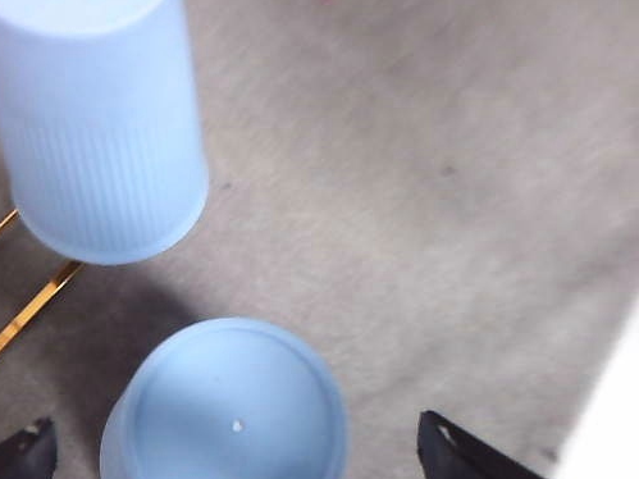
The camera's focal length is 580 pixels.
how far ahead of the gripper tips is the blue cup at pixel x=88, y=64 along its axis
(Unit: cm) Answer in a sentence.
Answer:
The forward offset of the blue cup at pixel x=88, y=64 from the gripper's fingertips along the approach axis is 6 cm.
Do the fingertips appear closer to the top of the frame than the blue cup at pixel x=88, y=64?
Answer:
No.
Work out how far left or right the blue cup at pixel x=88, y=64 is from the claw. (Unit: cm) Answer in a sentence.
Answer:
The lateral offset of the blue cup at pixel x=88, y=64 from the gripper fingertips is 4 cm left.
